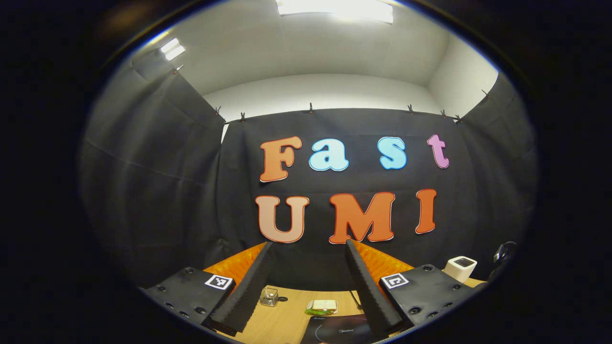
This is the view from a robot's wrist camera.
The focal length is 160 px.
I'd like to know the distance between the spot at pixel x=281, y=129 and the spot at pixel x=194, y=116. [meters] Approx. 0.56 meters.
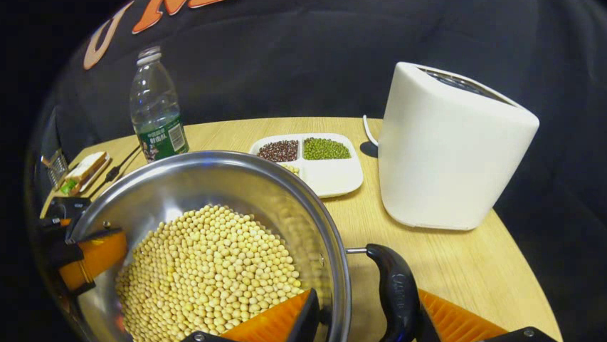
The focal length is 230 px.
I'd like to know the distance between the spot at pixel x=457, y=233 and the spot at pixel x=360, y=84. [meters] Approx. 0.41 meters.
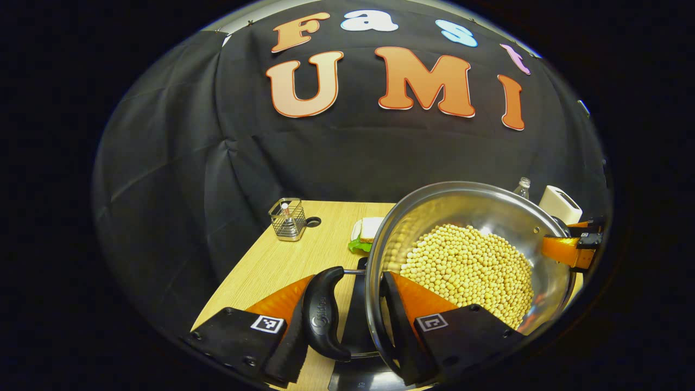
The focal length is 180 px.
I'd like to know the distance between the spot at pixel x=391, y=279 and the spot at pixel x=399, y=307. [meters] Approx. 0.03 meters.
